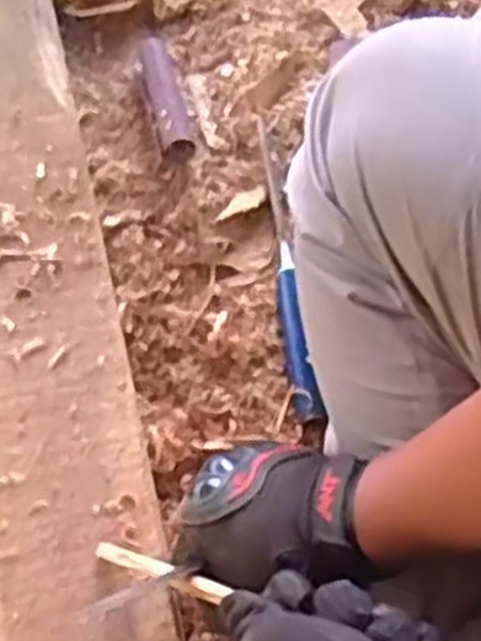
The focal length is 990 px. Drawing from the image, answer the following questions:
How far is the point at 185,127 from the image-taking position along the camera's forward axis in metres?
0.74

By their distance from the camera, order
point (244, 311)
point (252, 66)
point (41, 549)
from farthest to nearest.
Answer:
point (252, 66)
point (244, 311)
point (41, 549)

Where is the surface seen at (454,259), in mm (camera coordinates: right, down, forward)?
(109, -31, 500)

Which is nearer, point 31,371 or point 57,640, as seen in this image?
point 57,640

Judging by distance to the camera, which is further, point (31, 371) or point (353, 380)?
point (31, 371)

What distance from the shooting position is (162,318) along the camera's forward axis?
703 mm

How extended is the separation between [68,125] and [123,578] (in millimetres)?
322

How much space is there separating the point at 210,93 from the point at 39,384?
0.923 feet

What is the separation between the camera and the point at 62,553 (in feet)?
1.93

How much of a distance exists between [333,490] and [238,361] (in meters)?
0.18

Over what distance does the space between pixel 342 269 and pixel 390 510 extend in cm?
14.3

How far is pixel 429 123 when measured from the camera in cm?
52.0

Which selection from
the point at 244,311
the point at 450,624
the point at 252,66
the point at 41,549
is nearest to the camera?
the point at 450,624

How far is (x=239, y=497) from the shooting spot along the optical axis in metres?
0.54

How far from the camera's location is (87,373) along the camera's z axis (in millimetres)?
632

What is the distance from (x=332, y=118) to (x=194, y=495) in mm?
228

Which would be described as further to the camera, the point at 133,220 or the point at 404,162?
the point at 133,220

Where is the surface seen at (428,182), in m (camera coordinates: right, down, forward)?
(0.099, -0.073, 0.514)

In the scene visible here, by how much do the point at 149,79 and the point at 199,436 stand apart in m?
0.29

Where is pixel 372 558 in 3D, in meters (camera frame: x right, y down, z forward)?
(0.066, 0.119, 0.499)

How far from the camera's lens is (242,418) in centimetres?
66.9

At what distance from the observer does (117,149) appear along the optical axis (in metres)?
0.77

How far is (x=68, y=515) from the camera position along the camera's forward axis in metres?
0.60
